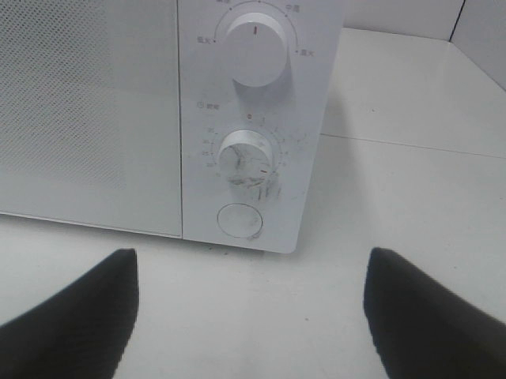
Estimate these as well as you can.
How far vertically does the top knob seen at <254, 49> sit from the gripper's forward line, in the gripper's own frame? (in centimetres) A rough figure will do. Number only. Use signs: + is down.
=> -6
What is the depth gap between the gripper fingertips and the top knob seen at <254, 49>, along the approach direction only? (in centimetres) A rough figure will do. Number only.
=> 13
